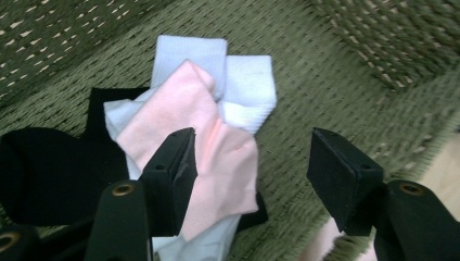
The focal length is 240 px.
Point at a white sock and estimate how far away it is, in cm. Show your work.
Location: (247, 101)
Edges: (225, 94), (275, 94)
Size in pixels = 275 - 225 = 50 px
Actual size ≈ 5.2 cm
Distance = focal length · actual size / size in pixels = 240 · 5.2 / 50 = 25.0 cm
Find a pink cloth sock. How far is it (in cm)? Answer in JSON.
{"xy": [179, 108], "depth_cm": 18.0}
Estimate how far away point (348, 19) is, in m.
0.256
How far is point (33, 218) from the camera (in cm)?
18.7
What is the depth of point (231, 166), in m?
0.201
